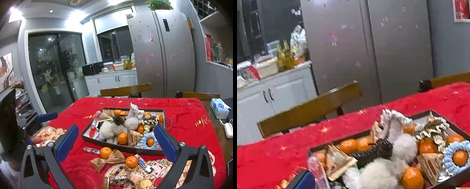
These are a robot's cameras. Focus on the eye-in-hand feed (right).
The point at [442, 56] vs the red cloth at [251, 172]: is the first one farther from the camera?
Yep.
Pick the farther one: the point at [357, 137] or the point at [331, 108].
The point at [331, 108].
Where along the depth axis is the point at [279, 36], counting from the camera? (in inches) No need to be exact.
About 75 inches.
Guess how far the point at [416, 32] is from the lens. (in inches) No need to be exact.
About 52 inches.
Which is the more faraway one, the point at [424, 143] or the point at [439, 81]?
The point at [439, 81].
